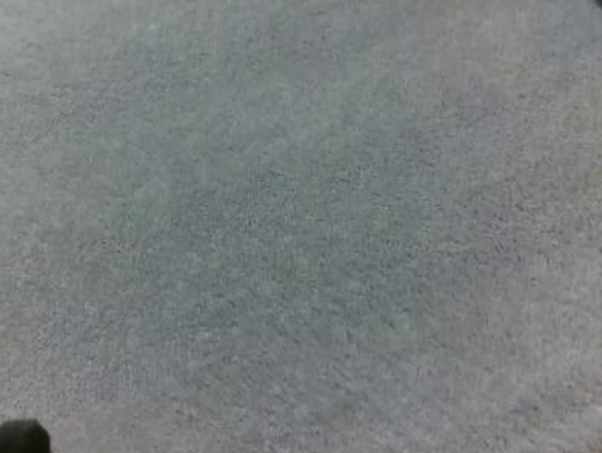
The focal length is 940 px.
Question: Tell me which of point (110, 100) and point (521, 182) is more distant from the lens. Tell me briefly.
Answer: Point (110, 100) is deeper.

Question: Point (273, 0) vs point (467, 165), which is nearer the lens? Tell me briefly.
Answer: Point (467, 165) is in front.

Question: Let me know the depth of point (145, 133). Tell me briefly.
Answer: It's about 19 in away.

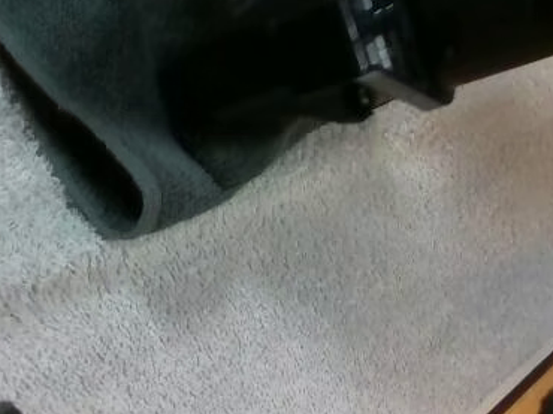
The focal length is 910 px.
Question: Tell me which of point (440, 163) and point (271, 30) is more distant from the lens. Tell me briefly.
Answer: Point (440, 163) is deeper.

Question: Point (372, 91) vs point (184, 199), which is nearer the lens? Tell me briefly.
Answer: Point (372, 91) is in front.

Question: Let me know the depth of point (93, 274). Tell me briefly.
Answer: It's about 12 in away.

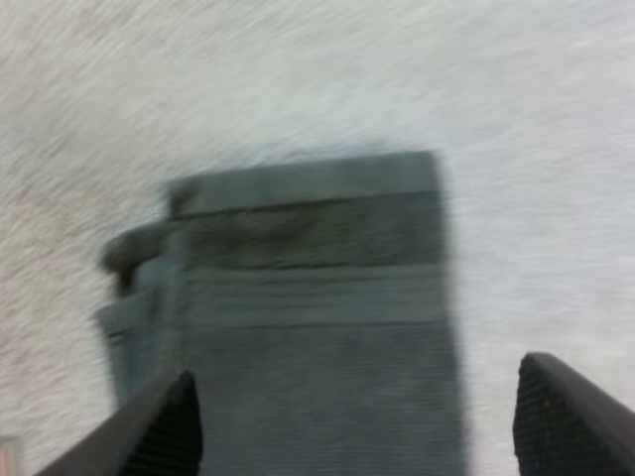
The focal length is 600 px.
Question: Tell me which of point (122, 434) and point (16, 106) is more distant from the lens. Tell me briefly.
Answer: Point (16, 106) is deeper.

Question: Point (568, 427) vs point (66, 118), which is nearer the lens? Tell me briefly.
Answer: Point (568, 427) is in front.

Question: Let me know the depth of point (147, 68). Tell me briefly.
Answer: It's about 11 in away.

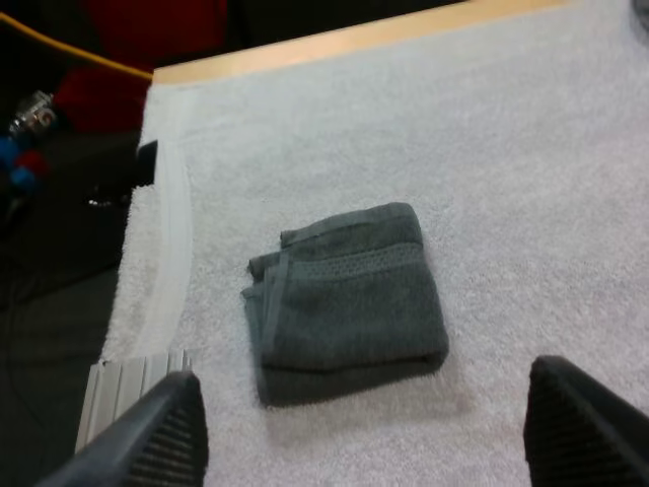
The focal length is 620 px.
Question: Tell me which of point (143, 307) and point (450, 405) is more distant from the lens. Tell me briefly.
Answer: Point (143, 307) is deeper.

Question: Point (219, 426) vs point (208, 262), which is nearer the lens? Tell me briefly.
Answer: Point (219, 426) is in front.

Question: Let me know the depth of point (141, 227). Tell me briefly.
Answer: It's about 24 in away.

